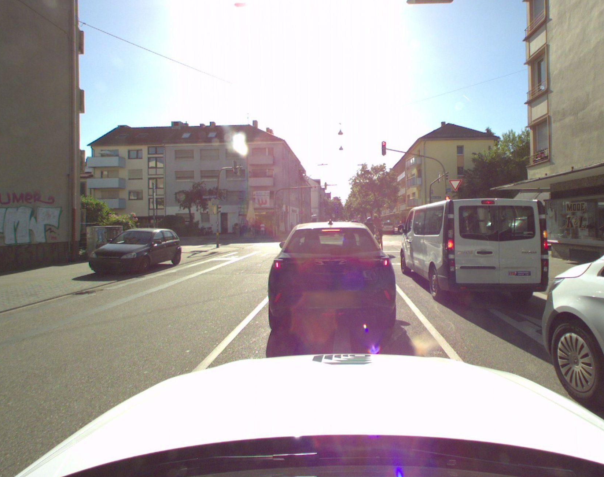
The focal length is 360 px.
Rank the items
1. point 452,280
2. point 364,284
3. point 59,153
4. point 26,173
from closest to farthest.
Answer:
1. point 364,284
2. point 452,280
3. point 26,173
4. point 59,153

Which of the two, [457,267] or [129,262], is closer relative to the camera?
[457,267]

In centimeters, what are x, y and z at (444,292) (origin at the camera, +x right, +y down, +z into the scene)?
(276, 101, 663)

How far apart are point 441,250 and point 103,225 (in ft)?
55.4

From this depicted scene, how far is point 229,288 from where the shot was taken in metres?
8.83

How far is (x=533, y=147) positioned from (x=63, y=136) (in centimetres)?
1936

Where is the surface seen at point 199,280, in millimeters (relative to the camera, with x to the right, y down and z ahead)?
(-2791, 1125, 10331)

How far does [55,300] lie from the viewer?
844 centimetres

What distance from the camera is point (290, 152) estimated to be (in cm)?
5315

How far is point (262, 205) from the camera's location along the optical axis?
149 ft

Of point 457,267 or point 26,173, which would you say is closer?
point 457,267

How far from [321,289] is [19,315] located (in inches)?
232

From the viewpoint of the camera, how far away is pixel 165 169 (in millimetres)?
49219

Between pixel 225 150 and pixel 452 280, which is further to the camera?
pixel 225 150

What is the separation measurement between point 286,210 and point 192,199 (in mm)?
13515

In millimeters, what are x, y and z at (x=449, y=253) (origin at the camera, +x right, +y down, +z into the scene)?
(2612, 260, 6060)

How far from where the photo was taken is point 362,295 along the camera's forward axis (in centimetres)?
462

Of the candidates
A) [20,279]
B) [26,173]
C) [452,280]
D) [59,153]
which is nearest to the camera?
[452,280]

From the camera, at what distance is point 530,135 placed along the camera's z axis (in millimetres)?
14204

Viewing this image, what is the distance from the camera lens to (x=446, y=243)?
621 cm

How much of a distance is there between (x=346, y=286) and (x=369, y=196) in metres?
56.4

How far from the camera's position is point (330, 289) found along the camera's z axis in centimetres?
463

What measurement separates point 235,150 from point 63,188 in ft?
114
